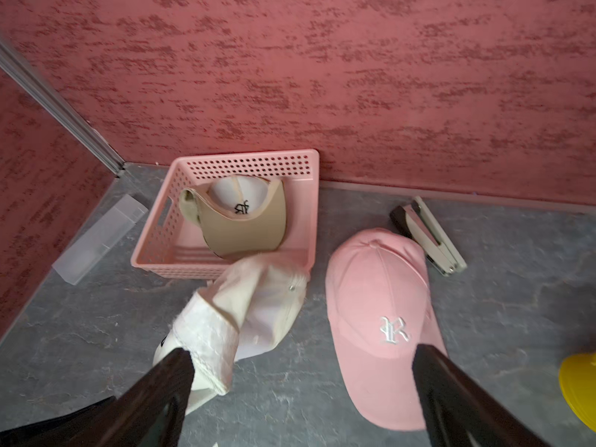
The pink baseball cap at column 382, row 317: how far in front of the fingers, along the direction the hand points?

19.2 centimeters

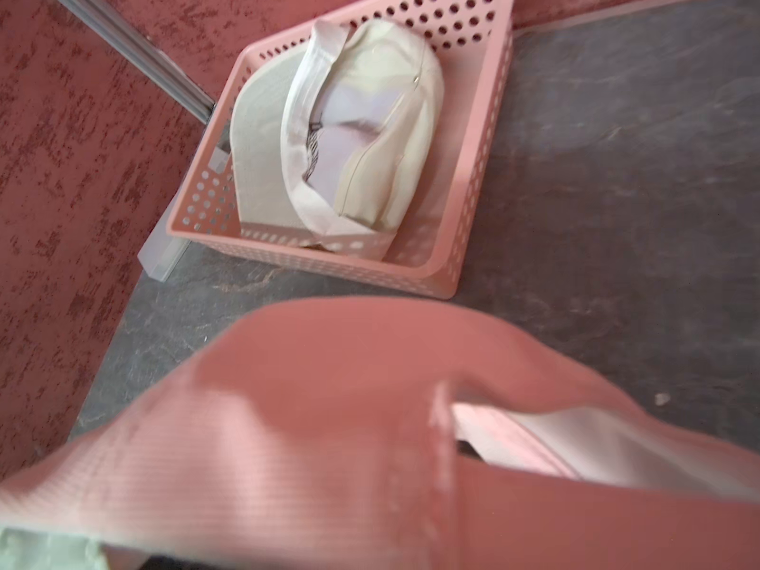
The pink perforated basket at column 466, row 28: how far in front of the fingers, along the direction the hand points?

30.8 centimeters

